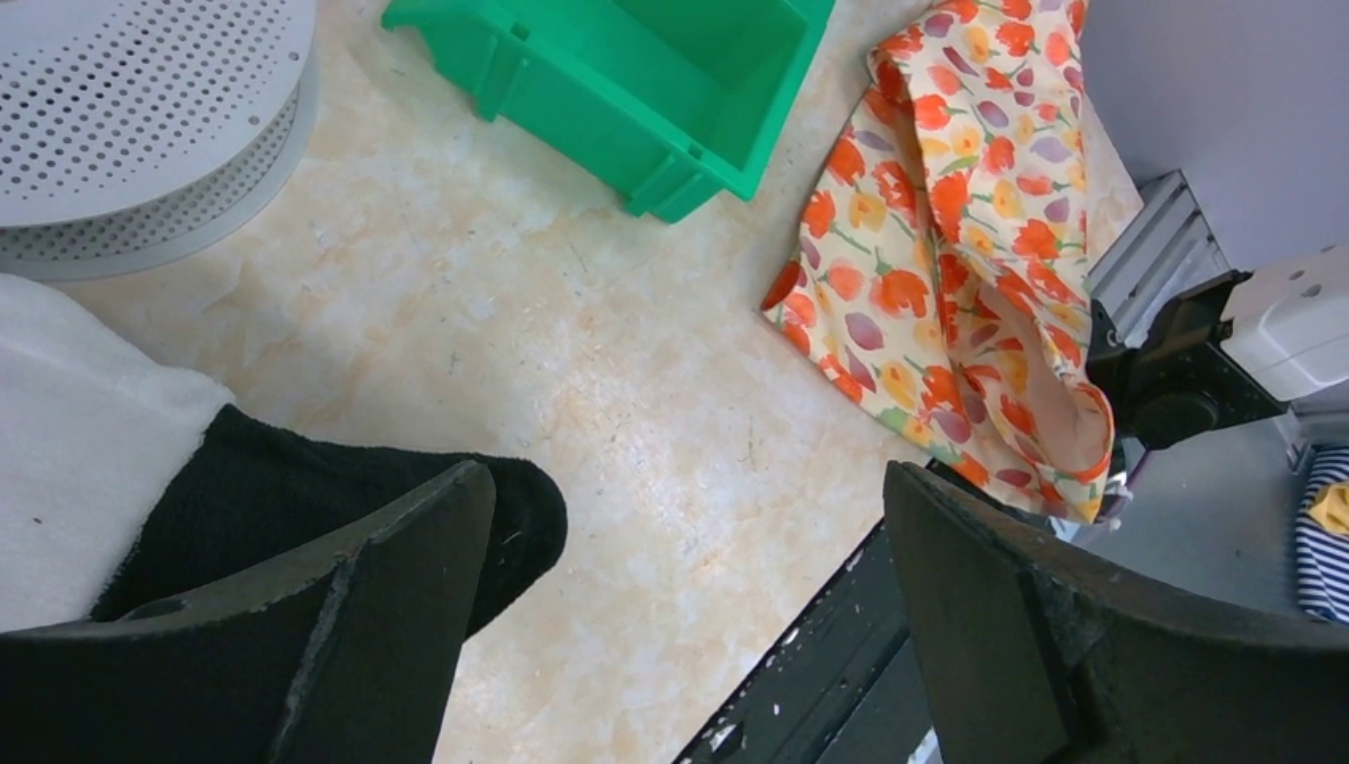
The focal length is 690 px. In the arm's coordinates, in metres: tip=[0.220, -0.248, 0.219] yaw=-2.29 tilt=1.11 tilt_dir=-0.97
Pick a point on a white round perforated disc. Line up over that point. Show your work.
White round perforated disc: pixel (147, 83)
Going straight down, the gripper lands at: (528, 489)
Offset right in the picture ≈ -0.139 m
Offset up in the picture ≈ 0.132 m
Picture right, in the arm's axes = (cos(yaw), sin(yaw)) = (cos(-2.29), sin(-2.29)) = (-0.659, -0.752)
Picture up, in the arm's axes = (-sin(yaw), cos(yaw)) = (0.752, -0.659)
Move = offset right · picture right + offset up · picture up = -0.139 · (-0.659, -0.752) + 0.132 · (0.752, -0.659) = (0.191, 0.018) m
Goal = tip + move = (0.220, -0.248) + (0.191, 0.018) = (0.411, -0.230) m
Length of the move = √(0.191² + 0.018²) = 0.192 m
Lined up to begin with (within 0.02 m)? 0.192 ≥ 0.02, so no
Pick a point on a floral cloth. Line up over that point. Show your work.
Floral cloth: pixel (925, 298)
Going straight down, the gripper lands at: (528, 489)
Offset right in the picture ≈ 0.266 m
Offset up in the picture ≈ 0.129 m
Picture right, in the arm's axes = (cos(yaw), sin(yaw)) = (cos(-2.29), sin(-2.29)) = (-0.659, -0.752)
Picture up, in the arm's axes = (-sin(yaw), cos(yaw)) = (0.752, -0.659)
Move = offset right · picture right + offset up · picture up = 0.266 · (-0.659, -0.752) + 0.129 · (0.752, -0.659) = (-0.078, -0.285) m
Goal = tip + move = (0.220, -0.248) + (-0.078, -0.285) = (0.142, -0.533) m
Length of the move = √((-0.078)² + (-0.285)²) = 0.295 m
Lined up to begin with (within 0.02 m)? 0.295 ≥ 0.02, so no
